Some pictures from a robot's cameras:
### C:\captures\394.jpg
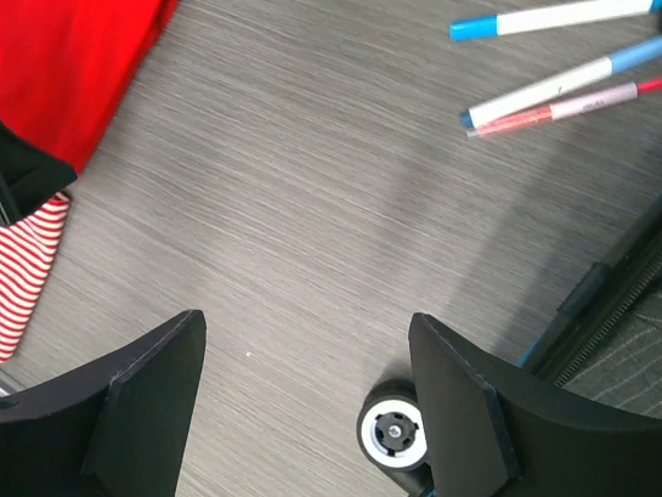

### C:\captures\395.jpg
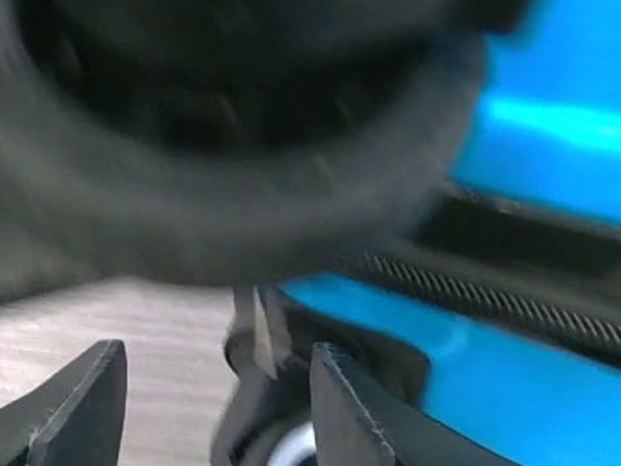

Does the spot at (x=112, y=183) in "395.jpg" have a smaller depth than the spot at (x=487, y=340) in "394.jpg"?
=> yes
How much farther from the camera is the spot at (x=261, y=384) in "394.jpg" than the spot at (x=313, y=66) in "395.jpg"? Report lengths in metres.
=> 0.348
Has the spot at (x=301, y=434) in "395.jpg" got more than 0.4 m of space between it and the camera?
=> no
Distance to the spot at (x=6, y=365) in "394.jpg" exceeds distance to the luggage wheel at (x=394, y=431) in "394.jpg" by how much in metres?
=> 0.176
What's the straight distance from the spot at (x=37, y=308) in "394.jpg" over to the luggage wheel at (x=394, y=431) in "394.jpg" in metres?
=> 0.386
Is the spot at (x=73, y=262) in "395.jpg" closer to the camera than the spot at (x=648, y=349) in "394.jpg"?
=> yes
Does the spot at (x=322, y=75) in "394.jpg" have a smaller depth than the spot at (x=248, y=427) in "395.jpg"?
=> no
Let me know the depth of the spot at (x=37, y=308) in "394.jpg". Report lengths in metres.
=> 0.477
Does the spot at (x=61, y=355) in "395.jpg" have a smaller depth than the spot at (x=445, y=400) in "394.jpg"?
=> no
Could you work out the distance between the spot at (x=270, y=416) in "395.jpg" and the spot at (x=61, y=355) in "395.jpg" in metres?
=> 0.129
